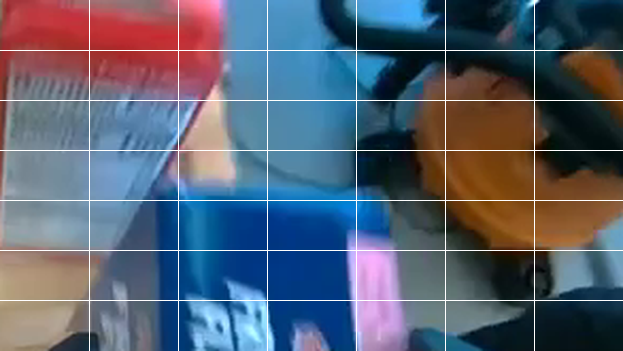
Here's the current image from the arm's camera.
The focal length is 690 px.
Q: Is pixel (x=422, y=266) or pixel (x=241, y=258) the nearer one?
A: pixel (x=241, y=258)
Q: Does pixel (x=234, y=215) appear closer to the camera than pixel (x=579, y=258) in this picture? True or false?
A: true
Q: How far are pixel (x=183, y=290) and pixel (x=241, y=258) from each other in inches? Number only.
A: 0.4
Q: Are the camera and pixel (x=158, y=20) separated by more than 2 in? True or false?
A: true
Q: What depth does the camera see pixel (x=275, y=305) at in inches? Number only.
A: 3.7
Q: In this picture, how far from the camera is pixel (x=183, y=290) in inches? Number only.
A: 3.6
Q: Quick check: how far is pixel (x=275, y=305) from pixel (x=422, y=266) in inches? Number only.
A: 58.4
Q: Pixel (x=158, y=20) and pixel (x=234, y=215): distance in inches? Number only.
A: 1.6
